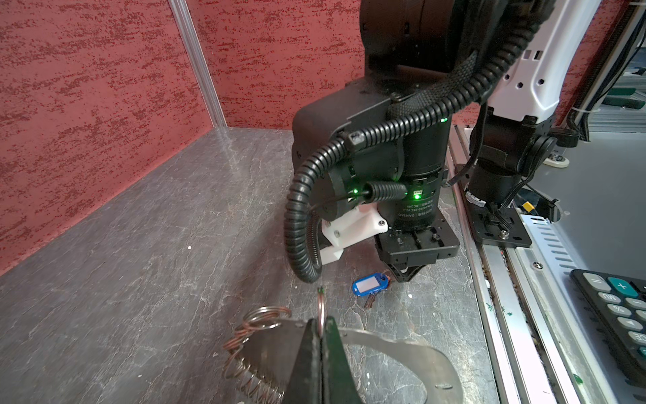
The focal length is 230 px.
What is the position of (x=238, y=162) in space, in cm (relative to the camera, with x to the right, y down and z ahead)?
(-21.2, -9.1, 58.3)

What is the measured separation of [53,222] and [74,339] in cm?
29.5

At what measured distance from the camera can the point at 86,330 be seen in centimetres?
28.9

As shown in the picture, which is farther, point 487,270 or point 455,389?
point 487,270

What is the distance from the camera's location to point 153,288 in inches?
12.86

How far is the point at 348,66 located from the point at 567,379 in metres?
0.66

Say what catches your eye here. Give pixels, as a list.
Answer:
- calculator (621, 314)
- key ring (321, 309)

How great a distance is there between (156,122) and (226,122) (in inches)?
9.81

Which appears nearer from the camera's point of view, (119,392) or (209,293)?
(119,392)

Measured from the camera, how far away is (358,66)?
0.61 meters

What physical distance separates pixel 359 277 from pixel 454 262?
134 millimetres

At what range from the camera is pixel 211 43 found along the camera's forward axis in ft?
2.25

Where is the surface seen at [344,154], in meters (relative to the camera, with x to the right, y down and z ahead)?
(0.012, -0.022, 0.118)

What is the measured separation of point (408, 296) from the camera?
0.29 metres

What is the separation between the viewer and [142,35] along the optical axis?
56.6 centimetres

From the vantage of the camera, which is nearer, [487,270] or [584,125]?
[487,270]

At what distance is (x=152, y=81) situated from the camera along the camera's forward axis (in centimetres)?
60.0

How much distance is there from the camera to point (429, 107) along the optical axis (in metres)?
0.12
